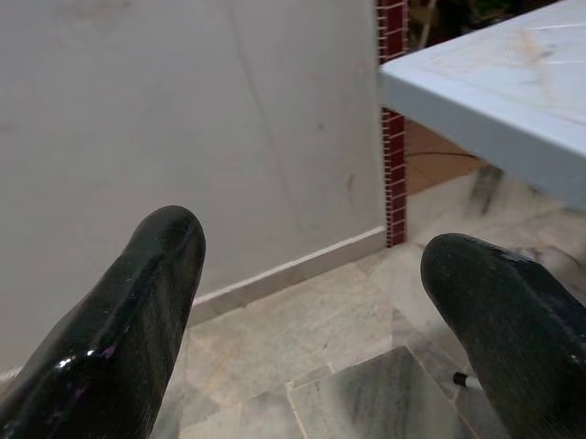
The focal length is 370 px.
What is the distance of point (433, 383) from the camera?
2.832 feet

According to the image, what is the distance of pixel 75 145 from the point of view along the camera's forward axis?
79.3cm

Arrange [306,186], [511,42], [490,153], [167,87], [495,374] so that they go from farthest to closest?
1. [306,186]
2. [167,87]
3. [511,42]
4. [490,153]
5. [495,374]

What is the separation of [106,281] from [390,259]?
114.8 centimetres

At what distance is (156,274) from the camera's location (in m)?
0.071

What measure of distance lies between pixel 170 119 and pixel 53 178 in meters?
0.284

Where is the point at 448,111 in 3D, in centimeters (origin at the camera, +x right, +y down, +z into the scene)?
(14.0, -9.9, 33.8)

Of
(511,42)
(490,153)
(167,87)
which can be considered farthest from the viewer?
(167,87)

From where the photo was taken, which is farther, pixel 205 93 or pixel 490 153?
pixel 205 93

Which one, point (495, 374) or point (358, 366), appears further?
point (358, 366)

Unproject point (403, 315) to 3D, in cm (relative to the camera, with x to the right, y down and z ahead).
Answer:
(29.3, 25.7, 100.7)

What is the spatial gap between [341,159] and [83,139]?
0.604 meters

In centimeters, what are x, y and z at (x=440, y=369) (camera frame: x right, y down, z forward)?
(34.7, 35.6, 88.2)

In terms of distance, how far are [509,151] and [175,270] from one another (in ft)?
0.951

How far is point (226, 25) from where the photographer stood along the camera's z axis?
763 millimetres

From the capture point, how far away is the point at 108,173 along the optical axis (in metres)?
0.828

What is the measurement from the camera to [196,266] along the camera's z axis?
0.098m

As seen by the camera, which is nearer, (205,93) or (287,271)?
(205,93)

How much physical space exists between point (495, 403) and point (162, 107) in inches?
33.00

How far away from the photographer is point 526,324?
0.219ft

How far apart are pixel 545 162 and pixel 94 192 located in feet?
2.794

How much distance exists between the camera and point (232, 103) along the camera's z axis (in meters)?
0.828

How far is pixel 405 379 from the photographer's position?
2.893ft
